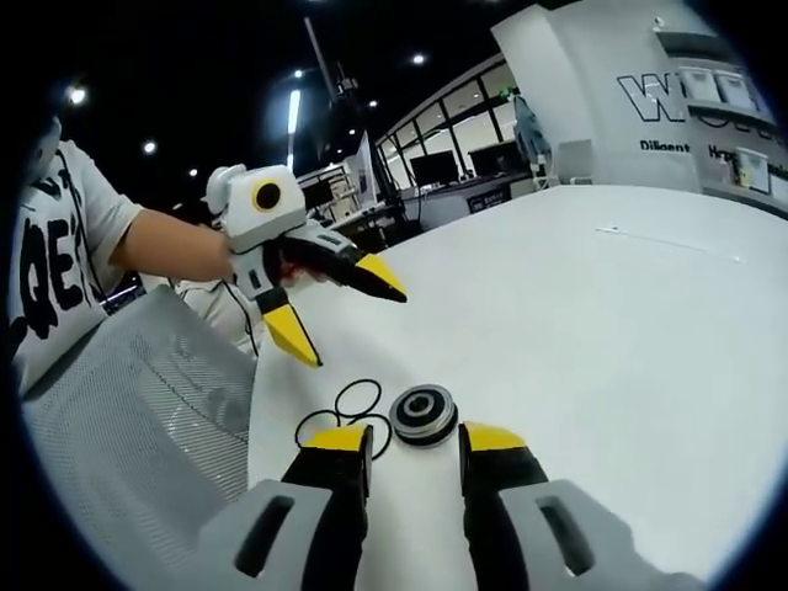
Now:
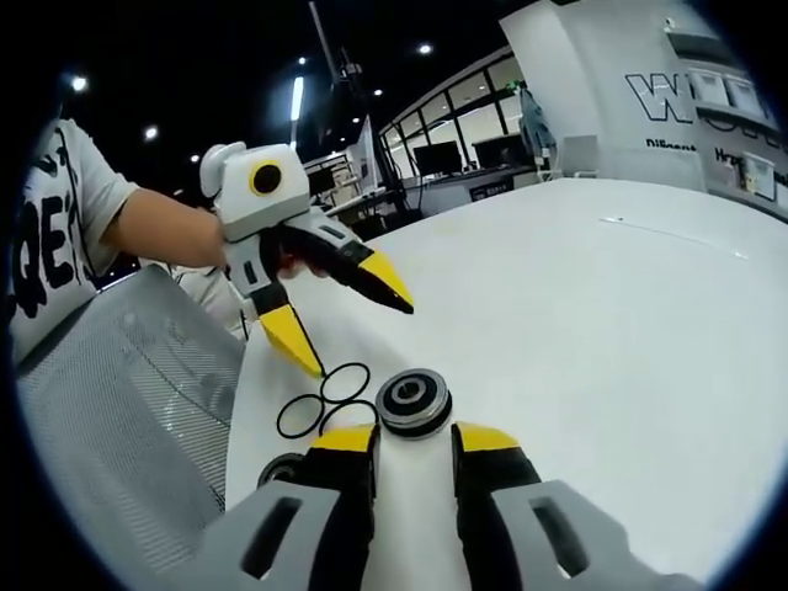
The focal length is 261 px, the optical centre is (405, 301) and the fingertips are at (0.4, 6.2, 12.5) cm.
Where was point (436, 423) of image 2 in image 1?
[444, 433]
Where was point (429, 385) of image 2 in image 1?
[437, 400]
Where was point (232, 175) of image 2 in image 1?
[236, 194]
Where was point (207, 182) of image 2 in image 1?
[213, 201]
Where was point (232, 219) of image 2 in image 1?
[237, 233]
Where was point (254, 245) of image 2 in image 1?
[258, 255]
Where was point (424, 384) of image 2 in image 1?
[432, 399]
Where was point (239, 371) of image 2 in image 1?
[251, 386]
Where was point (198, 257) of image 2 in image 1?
[204, 272]
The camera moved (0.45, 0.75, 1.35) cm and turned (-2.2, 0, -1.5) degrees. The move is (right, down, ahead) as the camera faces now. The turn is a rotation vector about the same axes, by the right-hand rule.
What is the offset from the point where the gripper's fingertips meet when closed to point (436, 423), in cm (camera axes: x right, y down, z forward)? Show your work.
Match in image 1: (444, 433)
Lens distortion: small
Corrected for the turn = (444, 433) rotated by (2.2, 0, 1.5) degrees = (440, 422)
Shift in x = 440 − 436 = 4 px, too small to triangulate
Estimated depth ≈ 12.8 cm
Right of the camera ≈ 1.7 cm
Down from the camera ≈ 6.5 cm
From the fingertips = (right, down, depth) − fingertips = (1.7, 6.5, 12.8) − (0.4, 6.2, 12.5) = (1.3, 0.3, 0.3) cm
Would the fingertips close on that exact spot? yes
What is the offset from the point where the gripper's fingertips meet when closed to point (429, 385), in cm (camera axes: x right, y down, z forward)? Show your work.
Match in image 1: (437, 400)
Lens distortion: small
Corrected for the turn = (437, 400) rotated by (2.2, 0, 1.5) degrees = (434, 389)
Shift in x = 434 − 429 = 5 px, too small to triangulate
Estimated depth ≈ 13.9 cm
Right of the camera ≈ 1.3 cm
Down from the camera ≈ 4.7 cm
From the fingertips = (right, down, depth) − fingertips = (1.3, 4.7, 13.9) − (0.4, 6.2, 12.5) = (0.9, -1.5, 1.4) cm
Would the fingertips close on that exact spot? maybe
